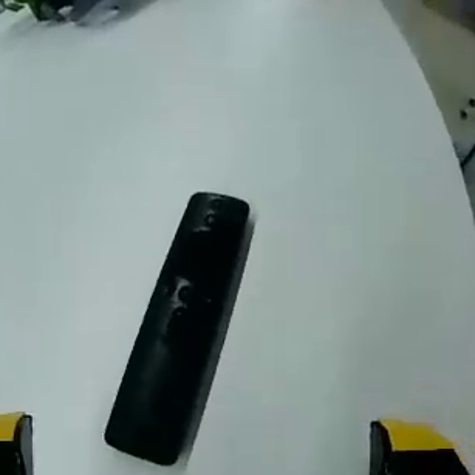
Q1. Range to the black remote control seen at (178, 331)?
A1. 161 millimeters

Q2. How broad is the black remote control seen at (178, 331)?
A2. 38 millimeters

